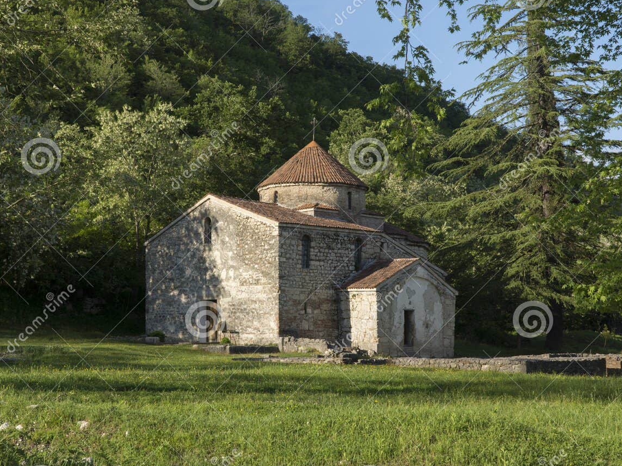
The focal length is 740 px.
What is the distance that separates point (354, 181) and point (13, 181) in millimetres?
15610

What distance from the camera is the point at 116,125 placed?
3983 centimetres

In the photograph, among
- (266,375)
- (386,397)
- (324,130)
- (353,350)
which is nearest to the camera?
(386,397)

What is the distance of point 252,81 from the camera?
7361 centimetres

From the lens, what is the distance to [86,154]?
27.6 meters

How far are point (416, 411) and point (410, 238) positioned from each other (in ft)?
86.4

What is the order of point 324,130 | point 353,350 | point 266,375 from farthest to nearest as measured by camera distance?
point 324,130 → point 353,350 → point 266,375

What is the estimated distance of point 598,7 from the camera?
1267cm

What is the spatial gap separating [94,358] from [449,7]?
13.6 m

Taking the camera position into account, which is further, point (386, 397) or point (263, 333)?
point (263, 333)

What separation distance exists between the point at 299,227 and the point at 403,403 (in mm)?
16821

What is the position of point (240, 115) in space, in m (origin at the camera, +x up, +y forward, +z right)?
(8.57, 53.74, -5.19)

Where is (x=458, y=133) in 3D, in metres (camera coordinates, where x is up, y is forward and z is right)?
(4.52, 33.79, 6.69)

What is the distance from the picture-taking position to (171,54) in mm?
70850

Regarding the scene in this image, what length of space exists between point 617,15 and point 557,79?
66.7ft

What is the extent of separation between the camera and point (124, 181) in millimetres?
37286

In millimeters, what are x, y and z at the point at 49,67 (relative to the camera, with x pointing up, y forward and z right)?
(3207, 14167, -5064)

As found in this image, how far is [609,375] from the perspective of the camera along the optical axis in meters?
21.9

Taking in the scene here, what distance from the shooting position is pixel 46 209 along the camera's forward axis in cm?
2394

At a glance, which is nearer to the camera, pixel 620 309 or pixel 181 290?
pixel 620 309

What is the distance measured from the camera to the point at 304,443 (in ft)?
29.9

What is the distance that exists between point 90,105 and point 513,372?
35.0 m

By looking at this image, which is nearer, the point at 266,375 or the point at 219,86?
the point at 266,375
